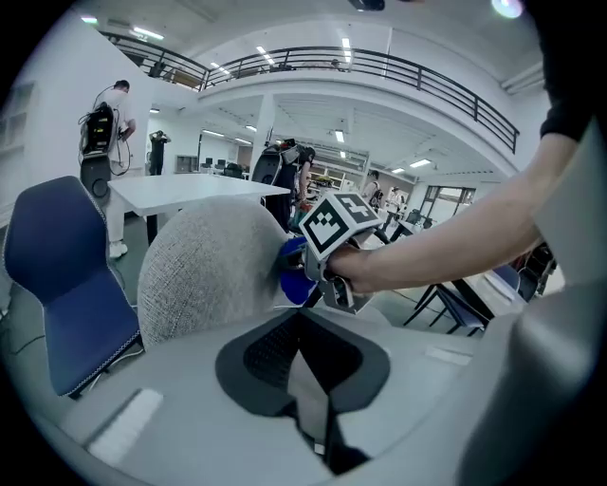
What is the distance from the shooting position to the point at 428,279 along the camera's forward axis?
4.87 inches

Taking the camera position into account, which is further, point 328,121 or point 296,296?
point 328,121

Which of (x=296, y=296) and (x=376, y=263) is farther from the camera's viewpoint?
(x=296, y=296)

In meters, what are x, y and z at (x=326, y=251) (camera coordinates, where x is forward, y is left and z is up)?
(0.175, -0.033, -0.011)

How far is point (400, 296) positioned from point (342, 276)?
5.201 feet

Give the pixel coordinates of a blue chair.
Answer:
(57, 276)

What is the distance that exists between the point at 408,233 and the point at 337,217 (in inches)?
31.48

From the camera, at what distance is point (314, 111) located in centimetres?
297.0

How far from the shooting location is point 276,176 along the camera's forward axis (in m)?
1.37

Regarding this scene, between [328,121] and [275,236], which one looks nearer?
[275,236]

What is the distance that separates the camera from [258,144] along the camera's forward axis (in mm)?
2492

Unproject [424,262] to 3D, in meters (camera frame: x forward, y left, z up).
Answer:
(0.123, -0.131, -0.021)

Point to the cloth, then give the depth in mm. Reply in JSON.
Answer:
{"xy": [295, 280], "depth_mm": 280}

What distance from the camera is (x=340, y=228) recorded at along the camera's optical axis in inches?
6.40

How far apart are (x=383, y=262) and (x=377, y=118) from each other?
3.98 meters

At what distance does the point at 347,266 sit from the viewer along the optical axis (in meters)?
0.18

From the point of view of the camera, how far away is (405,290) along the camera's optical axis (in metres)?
1.40

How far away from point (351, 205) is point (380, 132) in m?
4.59

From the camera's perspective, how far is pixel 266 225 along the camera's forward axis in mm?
229

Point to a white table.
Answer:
[191,195]
